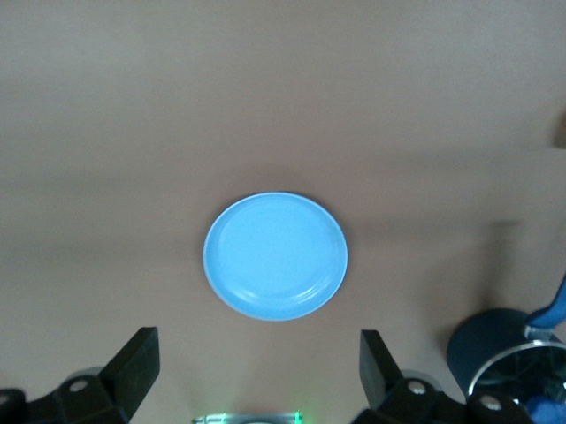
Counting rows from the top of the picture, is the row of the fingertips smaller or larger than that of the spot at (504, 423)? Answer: smaller
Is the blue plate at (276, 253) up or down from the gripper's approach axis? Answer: down
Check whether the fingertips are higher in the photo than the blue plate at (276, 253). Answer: no
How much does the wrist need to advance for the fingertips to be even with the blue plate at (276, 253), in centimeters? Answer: 32.1 cm
